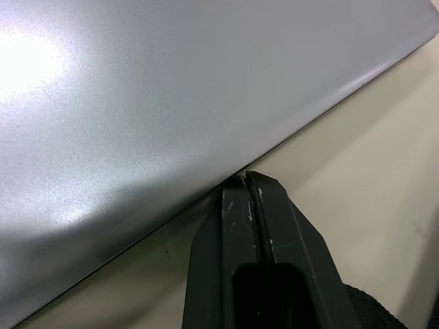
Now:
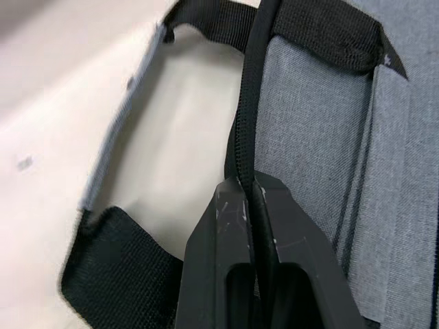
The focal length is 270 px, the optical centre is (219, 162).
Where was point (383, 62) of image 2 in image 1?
out of view
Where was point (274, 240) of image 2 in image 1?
on the gripper
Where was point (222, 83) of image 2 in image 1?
out of view
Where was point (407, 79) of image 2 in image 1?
out of view
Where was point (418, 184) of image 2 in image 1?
out of view
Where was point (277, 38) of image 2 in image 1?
out of view
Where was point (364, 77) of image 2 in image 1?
out of view
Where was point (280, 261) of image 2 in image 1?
on the gripper
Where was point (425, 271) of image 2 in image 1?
out of view
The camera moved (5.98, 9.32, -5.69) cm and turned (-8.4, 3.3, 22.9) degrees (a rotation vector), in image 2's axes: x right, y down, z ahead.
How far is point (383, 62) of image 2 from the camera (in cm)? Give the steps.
Same point in image 1: out of view, so can't triangulate
Depth ≈ 11.3 cm
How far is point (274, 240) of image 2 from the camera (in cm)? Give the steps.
Same point in image 1: it moves with the camera, so can't triangulate
Depth ≈ 6.0 cm
